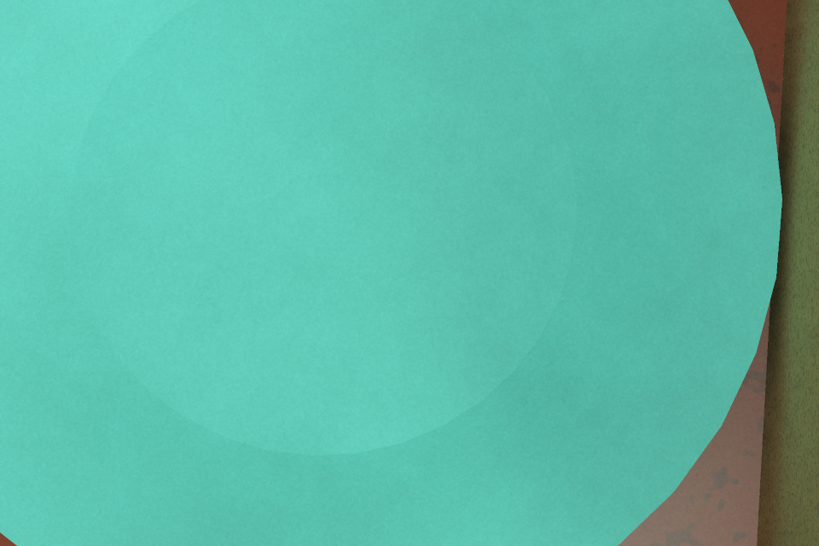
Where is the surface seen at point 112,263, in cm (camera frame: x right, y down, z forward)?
(-6.5, -0.2, 42.1)

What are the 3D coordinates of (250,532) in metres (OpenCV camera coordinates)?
(-0.033, 0.054, 0.399)

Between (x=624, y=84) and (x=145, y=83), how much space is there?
0.351 feet

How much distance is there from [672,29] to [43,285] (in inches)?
5.84

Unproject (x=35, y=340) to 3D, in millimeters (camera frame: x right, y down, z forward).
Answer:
(-80, 14, 411)

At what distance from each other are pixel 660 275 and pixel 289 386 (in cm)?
8.3

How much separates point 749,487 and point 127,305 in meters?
0.14

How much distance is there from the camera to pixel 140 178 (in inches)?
16.74

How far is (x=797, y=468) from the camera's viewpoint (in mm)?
373

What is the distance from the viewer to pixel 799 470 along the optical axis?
0.37 metres

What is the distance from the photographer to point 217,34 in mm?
434

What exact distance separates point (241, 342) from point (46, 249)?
47 millimetres

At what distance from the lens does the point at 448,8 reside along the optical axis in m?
0.44

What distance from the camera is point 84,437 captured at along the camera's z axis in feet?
1.33

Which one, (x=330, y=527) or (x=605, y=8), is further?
(x=605, y=8)

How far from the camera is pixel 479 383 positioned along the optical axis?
1.359 ft

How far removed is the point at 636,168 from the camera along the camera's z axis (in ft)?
1.38

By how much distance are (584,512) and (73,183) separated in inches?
5.26

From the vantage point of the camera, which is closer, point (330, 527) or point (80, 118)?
point (330, 527)

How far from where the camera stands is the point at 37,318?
16.25 inches
